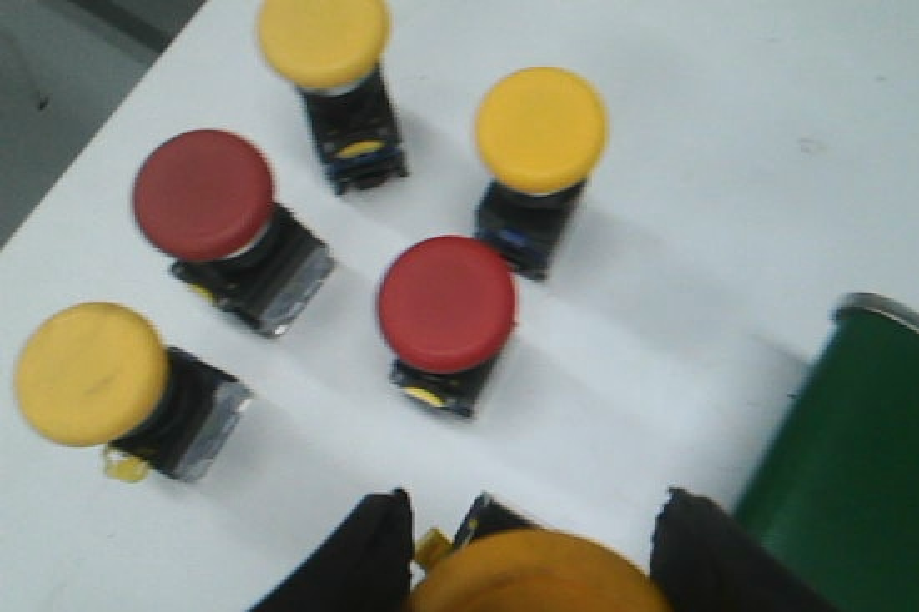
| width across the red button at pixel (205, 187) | 3.6 cm |
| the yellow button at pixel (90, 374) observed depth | 21.2 cm |
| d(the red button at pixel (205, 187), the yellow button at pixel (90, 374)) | 5.7 cm |
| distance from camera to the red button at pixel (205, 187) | 22.4 cm |
